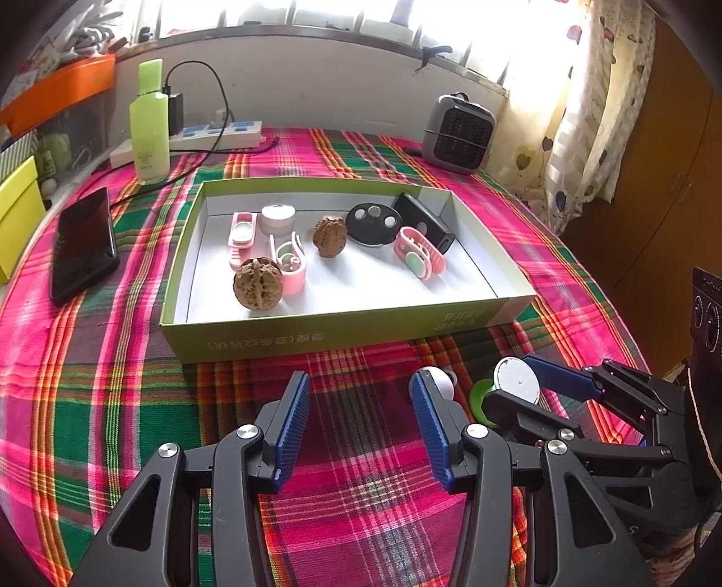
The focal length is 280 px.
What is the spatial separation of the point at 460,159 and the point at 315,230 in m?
0.354

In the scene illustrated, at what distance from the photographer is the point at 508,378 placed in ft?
0.434

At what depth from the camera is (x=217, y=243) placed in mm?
191

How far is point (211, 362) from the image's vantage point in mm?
134

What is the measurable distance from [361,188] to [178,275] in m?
0.171

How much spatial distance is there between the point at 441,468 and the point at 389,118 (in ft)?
2.190

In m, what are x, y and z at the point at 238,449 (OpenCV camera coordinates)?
(-0.036, 0.041, 0.068)

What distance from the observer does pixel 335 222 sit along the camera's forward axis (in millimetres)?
184

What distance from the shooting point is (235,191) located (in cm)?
20.2

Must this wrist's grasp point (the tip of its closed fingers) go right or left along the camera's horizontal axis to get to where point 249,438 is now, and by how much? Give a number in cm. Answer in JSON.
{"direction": "left", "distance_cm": 3.4}

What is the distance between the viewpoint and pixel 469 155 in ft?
1.307

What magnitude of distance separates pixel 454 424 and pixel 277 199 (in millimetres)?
216

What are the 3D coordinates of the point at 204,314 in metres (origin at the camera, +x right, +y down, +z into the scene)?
(-0.095, 0.005, 0.150)

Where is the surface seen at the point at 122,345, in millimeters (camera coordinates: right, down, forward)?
(-146, 24, 123)

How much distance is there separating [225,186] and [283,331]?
15.0 cm

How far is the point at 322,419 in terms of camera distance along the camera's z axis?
0.429 ft

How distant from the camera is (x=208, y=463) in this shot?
0.214 feet

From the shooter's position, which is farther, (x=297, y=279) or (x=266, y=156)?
(x=266, y=156)

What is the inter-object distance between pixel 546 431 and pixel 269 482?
0.114m

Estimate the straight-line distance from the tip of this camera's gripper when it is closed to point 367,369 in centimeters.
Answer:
2.5

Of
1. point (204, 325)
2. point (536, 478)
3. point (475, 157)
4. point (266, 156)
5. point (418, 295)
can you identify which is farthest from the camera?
point (475, 157)

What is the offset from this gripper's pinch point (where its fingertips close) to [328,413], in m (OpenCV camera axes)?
(-0.016, 0.019, 0.003)

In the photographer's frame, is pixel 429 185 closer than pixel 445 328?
No

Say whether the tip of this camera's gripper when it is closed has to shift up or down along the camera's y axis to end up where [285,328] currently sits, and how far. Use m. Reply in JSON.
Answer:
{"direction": "up", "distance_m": 0.025}

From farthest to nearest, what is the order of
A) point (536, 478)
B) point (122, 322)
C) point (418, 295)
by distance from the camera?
1. point (418, 295)
2. point (122, 322)
3. point (536, 478)

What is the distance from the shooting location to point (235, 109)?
0.415m

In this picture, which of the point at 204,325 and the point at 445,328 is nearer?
the point at 204,325
